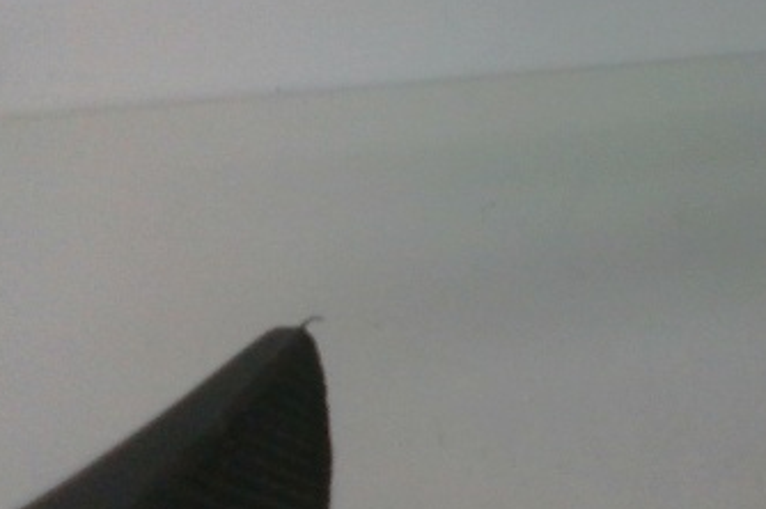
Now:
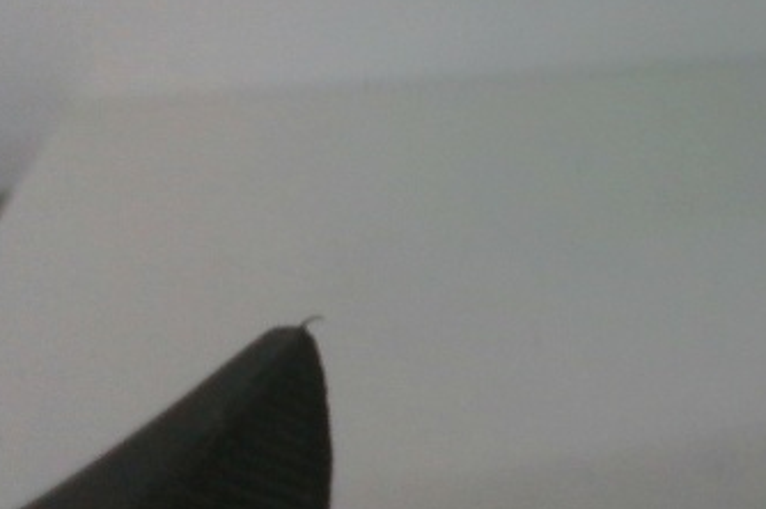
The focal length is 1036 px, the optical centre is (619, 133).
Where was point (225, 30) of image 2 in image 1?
[145, 57]
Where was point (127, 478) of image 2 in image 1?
on the gripper
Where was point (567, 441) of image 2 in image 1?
out of view
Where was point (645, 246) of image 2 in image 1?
[549, 325]
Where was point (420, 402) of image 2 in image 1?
out of view
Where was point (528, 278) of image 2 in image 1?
[444, 364]
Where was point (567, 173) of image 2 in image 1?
[481, 230]
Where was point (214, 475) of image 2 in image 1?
on the gripper
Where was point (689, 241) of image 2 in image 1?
[589, 319]
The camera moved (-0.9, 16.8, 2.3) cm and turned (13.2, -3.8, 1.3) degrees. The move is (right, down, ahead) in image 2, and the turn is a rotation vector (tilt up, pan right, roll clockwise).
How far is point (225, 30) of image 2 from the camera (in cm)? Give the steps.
Match in image 1: (145, 57)
Lens distortion: small
Corrected for the turn = (145, 57) rotated by (-13.2, 3.8, -1.3) degrees = (223, 306)
Disparity in y = 306 - 30 = 276 px
Pixels from centre = 306 - 133 = 173 px
Depth = (focal length * move down - pixels from centre * move ahead) / disparity = (1036 * 16.8 - 173 * 2.3) / 276 = (17404.8 - 397.9) / 276 = 17006.9 / 276 = 61.6 cm
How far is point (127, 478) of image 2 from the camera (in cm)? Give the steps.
Match in image 1: it moves with the camera, so can't triangulate
Estimated depth ~ 8.4 cm
